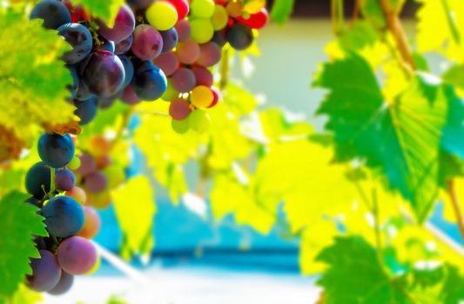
1. The cluster of small grapes at column 60, row 218 and point column 34, row 247: distance (inches)? A rough figure will do.
1
2. Depth reading at the dark purple grape at column 104, row 74 (inches)? A rough figure will do.
18
3. Which of point column 34, row 247 and point column 51, row 90 is the camera farther from?
point column 34, row 247
4. How far back from the lens is the cluster of small grapes at column 60, row 218 (inches)? A rough figure will do.
19
